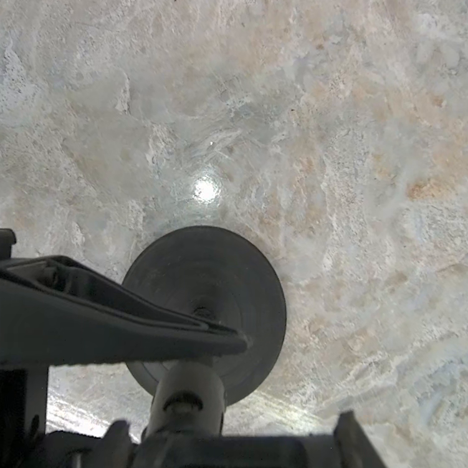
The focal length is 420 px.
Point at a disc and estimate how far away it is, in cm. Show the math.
Position in the image: (199, 272)
Opposite edges: (164, 235), (274, 362)
Size in the image = √((274 − 164)² + (362 − 235)²) = 168 px
Physical size ≈ 11.1 cm
Distance from the camera = focal length × physical size ÷ size in the image = 420 × 11.1 ÷ 168 = 27.8 cm
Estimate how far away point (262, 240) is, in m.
0.295
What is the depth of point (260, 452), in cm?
7.7
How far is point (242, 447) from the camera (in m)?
0.078
